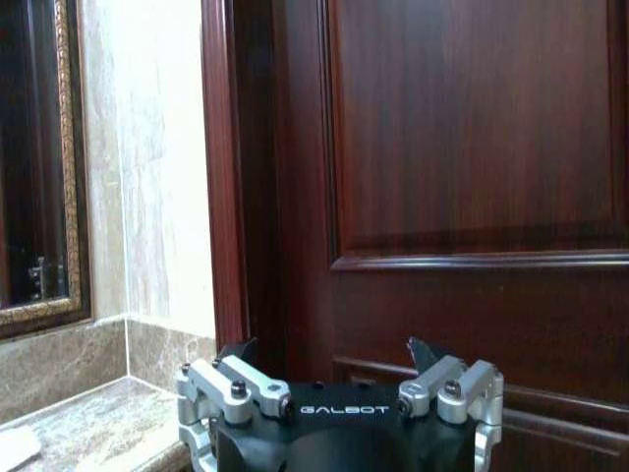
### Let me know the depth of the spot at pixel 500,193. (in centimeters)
43.9 cm

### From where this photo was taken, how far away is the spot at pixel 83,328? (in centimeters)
74.3 cm

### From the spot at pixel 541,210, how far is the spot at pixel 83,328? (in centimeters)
92.4 cm

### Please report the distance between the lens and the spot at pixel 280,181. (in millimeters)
651 mm

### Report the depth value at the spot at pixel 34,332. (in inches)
26.5 in

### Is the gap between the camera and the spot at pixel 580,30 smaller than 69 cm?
Yes

